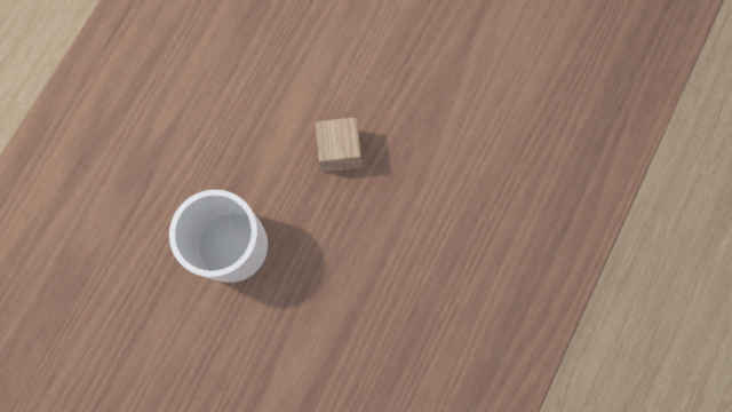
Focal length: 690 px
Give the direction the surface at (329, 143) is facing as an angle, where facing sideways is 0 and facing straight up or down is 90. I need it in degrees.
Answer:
about 90 degrees
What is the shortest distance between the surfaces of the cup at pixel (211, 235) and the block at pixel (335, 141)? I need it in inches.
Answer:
about 3 inches
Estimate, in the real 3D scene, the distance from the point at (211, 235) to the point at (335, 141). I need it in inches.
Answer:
about 6 inches
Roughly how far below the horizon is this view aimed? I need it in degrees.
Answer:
about 78 degrees
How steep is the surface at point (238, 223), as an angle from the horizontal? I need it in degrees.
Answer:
about 0 degrees
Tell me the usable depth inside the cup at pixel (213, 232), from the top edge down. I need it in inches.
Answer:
about 3 inches
